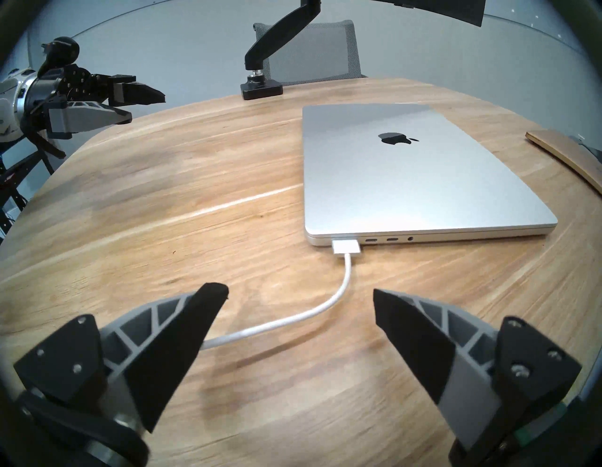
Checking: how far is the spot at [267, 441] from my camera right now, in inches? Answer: 3.4 inches
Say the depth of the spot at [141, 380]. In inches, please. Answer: 2.2 inches
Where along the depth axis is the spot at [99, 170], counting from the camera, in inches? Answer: 12.1 inches
